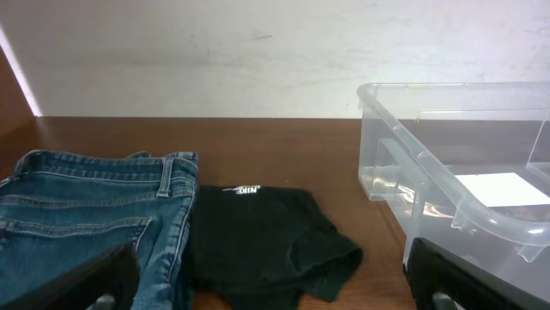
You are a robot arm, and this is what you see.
**So is the denim @ 84,205 left of the fingers, or right of them?
(A) right
(B) left**
(B) left

**How much distance separates the camera from the denim @ 84,205?
(A) 61.6cm
(B) 31.4cm
(C) 44.0cm
(D) 86.4cm**
(B) 31.4cm

